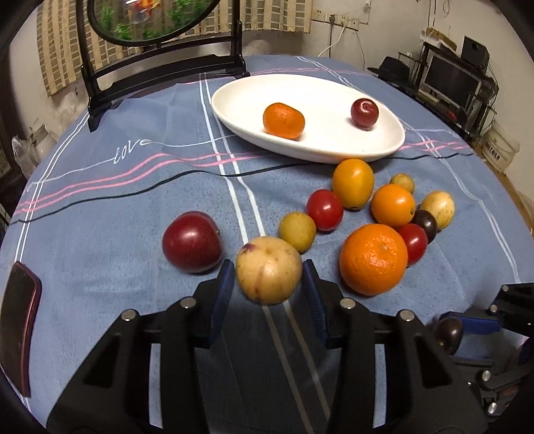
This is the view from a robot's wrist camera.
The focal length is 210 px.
Question: Suppose a person claims the matte yellow-tan round fruit at (269,269) is farther from the lens than the dimpled mandarin at (284,121). Is that person wrong or right?
Answer: Wrong

Question: If this image had been mistakenly mirrored left-to-right, on which side of the shiny red plum would the matte yellow-tan round fruit at (269,269) appear, left or right?
Answer: Right

Question: Using a heat-style depth colormap where near is light and far is dark, would the matte yellow-tan round fruit at (269,269) or the dimpled mandarin at (284,121) be the lighter patch? Answer the matte yellow-tan round fruit at (269,269) or the dimpled mandarin at (284,121).
Answer: The matte yellow-tan round fruit

Question: Does nudging the shiny red plum on its right side, as the camera sees it, move it closer or farther, relative to the matte yellow-tan round fruit at (269,269)?
Answer: Closer

Question: With y measured downward from the top of the image, whose center has the higher y number, the matte yellow-tan round fruit at (269,269) or the shiny red plum?
Answer: The matte yellow-tan round fruit

